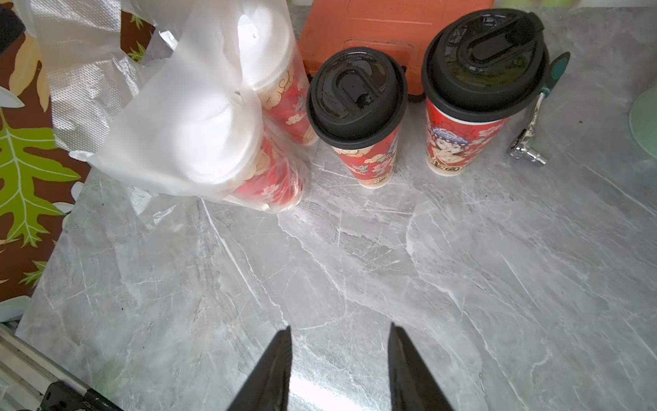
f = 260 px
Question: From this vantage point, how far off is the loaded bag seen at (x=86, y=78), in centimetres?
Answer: ~19.5 centimetres

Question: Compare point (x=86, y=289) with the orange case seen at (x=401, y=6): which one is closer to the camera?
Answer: the orange case seen at (x=401, y=6)

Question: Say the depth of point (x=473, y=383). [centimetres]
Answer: ~29.6 centimetres

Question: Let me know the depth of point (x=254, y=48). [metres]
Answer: ~0.246 metres

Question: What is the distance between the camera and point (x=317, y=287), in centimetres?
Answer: ~36.6 centimetres

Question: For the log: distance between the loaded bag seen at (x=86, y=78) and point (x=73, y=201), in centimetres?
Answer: ~54.9 centimetres

